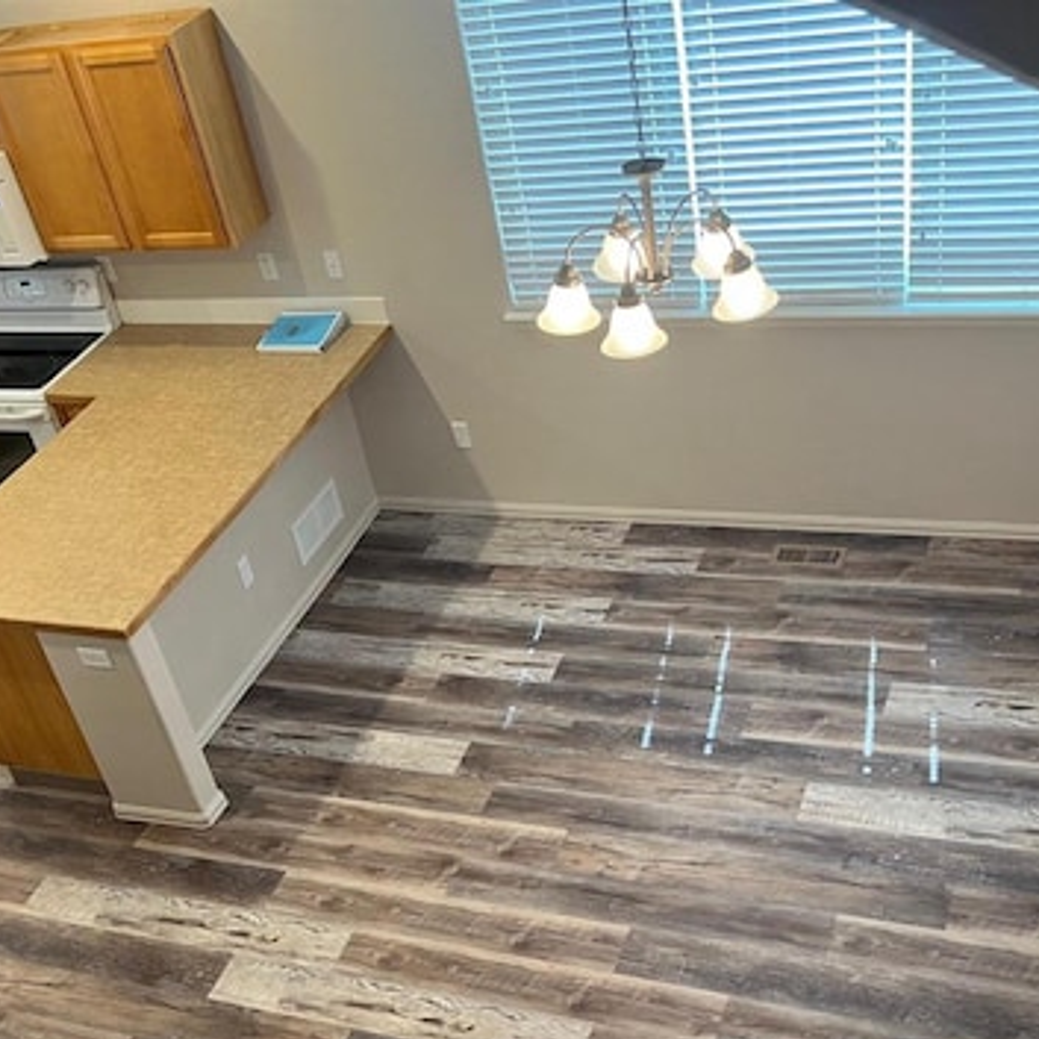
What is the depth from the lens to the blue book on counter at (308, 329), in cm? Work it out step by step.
Edges: (262, 333), (343, 330)
Physical span across the view ~ 32.2 cm
Apparent span = sqrt((343 - 262)**2 + (333 - 330)**2) = 81 px
Focal length ~ 1370 px
Distance from the camera = focal length * physical span / apparent span = 1370 * 32.2 / 81 = 544.6 cm
